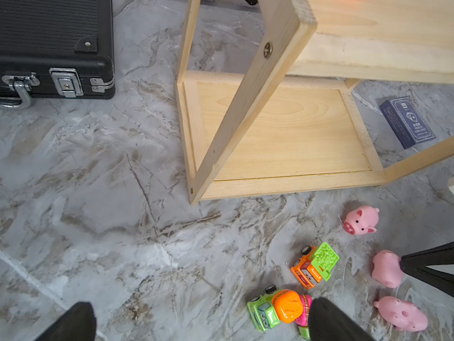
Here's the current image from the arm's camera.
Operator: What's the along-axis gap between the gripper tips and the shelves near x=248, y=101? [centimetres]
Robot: 8 cm
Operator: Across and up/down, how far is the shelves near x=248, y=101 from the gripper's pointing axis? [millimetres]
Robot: Right: 27 mm / up: 61 mm
